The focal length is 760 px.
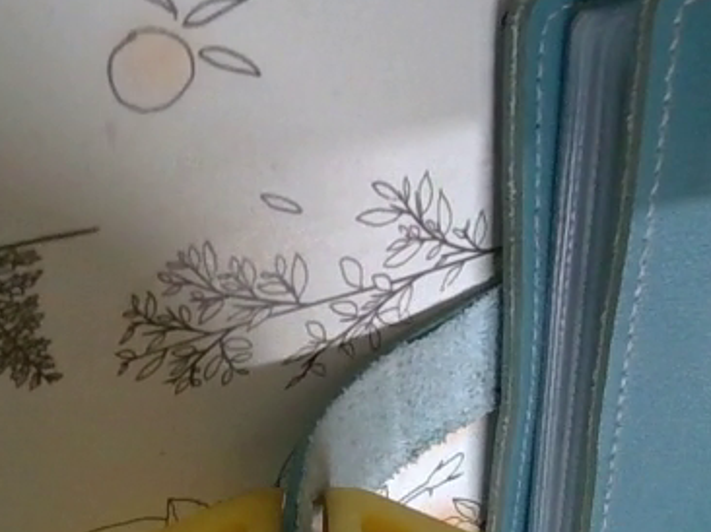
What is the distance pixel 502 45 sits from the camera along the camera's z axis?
0.314ft

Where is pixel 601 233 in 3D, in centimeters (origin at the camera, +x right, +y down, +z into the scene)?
(3.1, -0.4, 9.9)

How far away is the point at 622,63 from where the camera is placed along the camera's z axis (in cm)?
9.0

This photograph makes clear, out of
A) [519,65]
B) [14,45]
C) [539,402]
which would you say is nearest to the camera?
[14,45]

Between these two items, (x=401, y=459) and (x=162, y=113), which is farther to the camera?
(x=401, y=459)

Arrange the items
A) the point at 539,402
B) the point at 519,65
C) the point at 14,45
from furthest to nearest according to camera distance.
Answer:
1. the point at 539,402
2. the point at 519,65
3. the point at 14,45

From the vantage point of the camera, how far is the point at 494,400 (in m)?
0.118

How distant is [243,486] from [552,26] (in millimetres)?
69

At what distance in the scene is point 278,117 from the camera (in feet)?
0.261

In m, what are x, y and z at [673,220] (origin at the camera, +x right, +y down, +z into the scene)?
(0.040, -0.006, 0.099)

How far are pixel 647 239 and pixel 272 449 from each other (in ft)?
0.178

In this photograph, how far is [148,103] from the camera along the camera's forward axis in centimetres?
7.0

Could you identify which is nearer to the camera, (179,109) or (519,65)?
(179,109)

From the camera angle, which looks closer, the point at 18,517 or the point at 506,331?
the point at 18,517

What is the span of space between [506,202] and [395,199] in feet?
0.059

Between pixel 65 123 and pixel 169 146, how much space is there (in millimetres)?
11

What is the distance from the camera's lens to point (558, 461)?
118 millimetres

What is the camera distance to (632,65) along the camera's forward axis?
0.089 m

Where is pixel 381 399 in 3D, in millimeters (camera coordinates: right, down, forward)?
(3, 18, 102)

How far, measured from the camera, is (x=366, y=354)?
0.101 m

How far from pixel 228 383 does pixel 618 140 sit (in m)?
0.055

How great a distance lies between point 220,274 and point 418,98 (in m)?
0.032

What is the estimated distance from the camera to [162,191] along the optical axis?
0.244 feet
